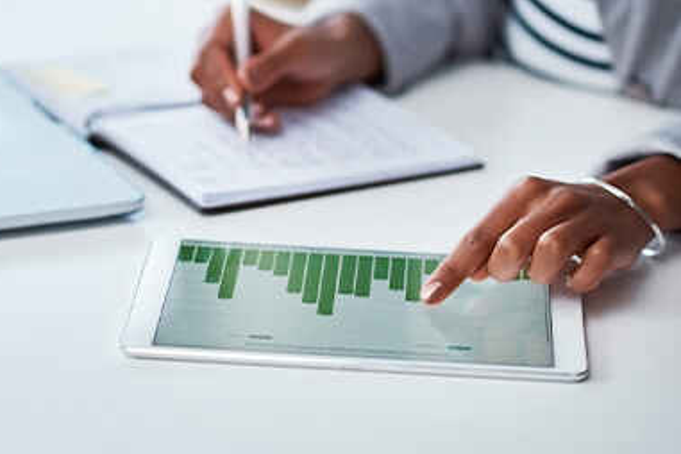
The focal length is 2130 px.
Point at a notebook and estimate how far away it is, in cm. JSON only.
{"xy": [215, 143], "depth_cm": 117.7}
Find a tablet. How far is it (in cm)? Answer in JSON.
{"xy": [347, 313], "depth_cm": 99.9}
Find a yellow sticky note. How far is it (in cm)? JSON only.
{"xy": [68, 81], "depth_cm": 126.0}
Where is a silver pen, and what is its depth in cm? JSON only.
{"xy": [242, 49], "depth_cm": 124.7}
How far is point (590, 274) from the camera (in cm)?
101.7
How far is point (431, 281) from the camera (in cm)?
101.0
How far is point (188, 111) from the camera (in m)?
1.223
